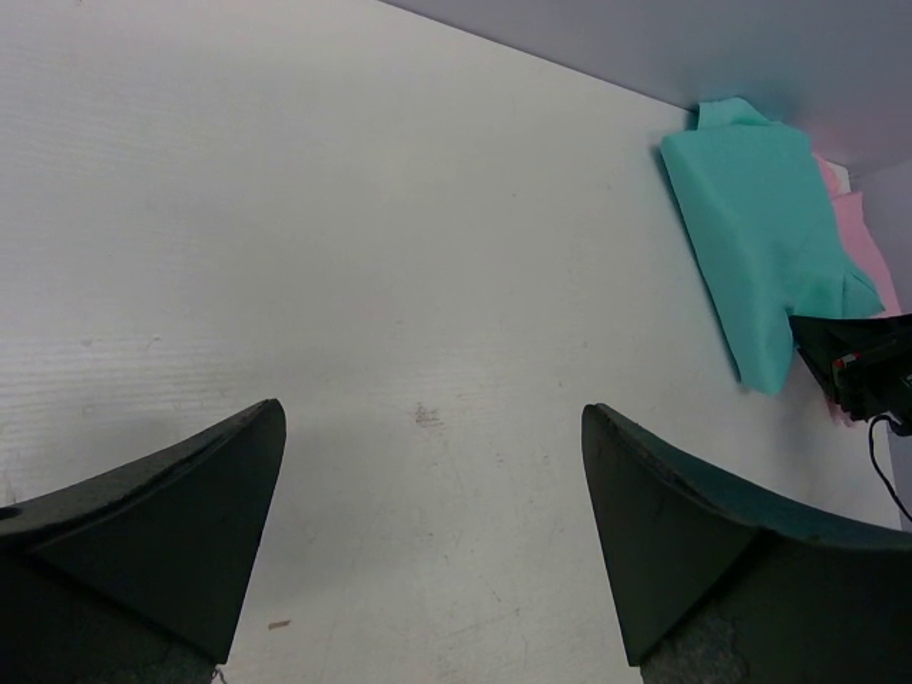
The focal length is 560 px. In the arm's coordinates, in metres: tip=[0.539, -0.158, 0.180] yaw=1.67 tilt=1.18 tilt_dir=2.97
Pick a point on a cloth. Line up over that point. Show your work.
Cloth: at (748, 185)
Going straight down, the gripper lands at: (275, 436)
Error right in the picture ≈ 0.365 m
Error up in the picture ≈ 0.221 m
Picture right, in the arm's axes = (cos(yaw), sin(yaw)) = (cos(1.67), sin(1.67)) = (-0.099, 0.995)
Picture up, in the arm's axes = (-sin(yaw), cos(yaw)) = (-0.995, -0.099)
Move = error right · picture right + error up · picture up = 0.365 · (-0.099, 0.995) + 0.221 · (-0.995, -0.099) = (-0.256, 0.341) m
Goal = tip + move = (0.539, -0.158) + (-0.256, 0.341) = (0.283, 0.183) m
Length of the move = √((-0.256)² + 0.341²) = 0.426 m
Lined up already (within 0.02 m)? 0.426 ≥ 0.02, so no
